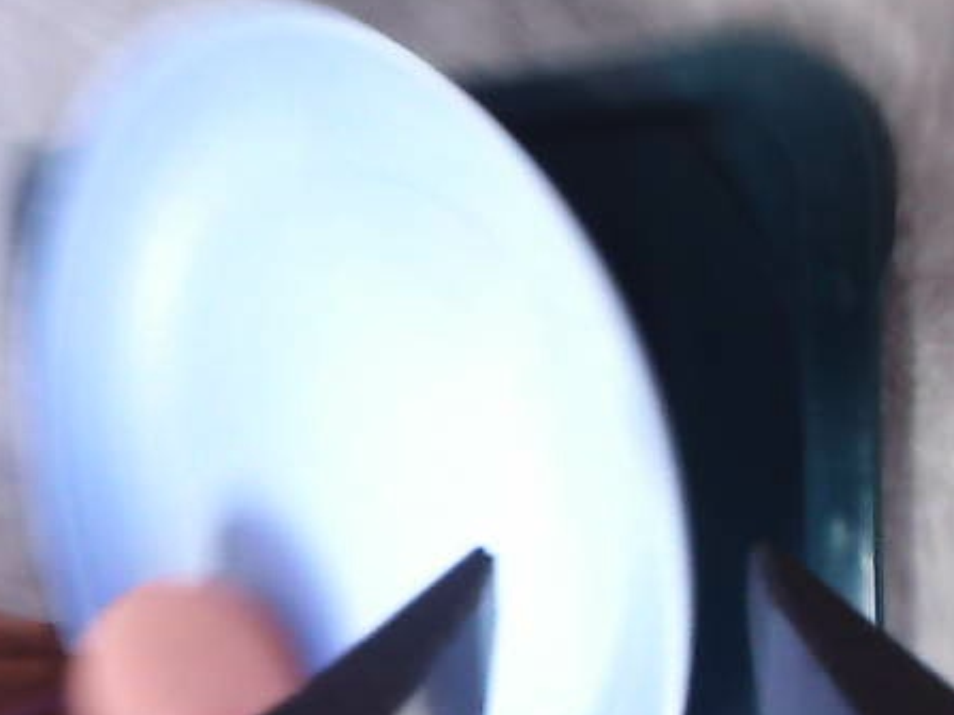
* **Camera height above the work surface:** 6.0 inches
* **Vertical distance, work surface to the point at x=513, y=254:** 0.6 inches
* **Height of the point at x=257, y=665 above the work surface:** 1.1 inches
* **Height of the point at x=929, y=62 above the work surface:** 0.0 inches
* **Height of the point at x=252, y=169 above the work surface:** 0.6 inches
